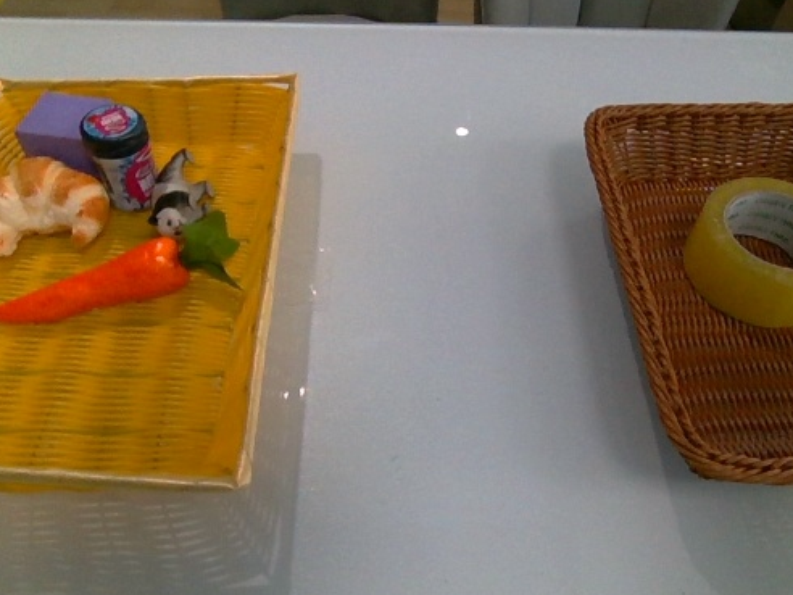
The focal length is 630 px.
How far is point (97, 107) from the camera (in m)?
0.516
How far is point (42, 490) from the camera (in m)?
0.420
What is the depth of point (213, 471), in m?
0.365
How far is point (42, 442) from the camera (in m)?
0.432
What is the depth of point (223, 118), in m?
0.611
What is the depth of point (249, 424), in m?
0.367
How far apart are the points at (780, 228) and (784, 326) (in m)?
0.092
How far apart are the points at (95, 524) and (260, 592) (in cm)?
11.6
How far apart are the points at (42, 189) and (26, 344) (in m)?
0.128
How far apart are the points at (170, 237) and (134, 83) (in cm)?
20.0
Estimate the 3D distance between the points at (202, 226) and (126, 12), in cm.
191.8
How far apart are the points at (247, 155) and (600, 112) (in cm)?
33.1
